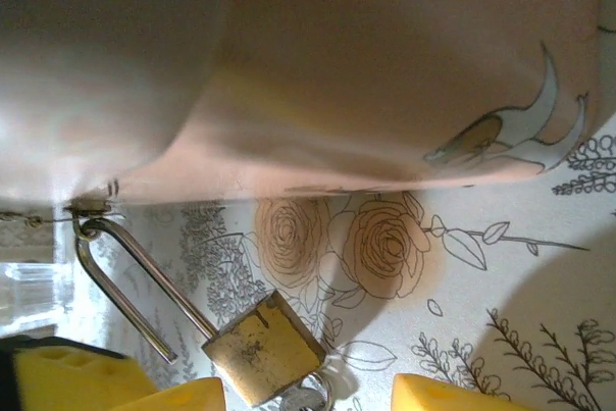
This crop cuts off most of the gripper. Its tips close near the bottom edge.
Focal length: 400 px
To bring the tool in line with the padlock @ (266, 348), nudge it left.
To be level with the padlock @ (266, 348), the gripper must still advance 23 millimetres.
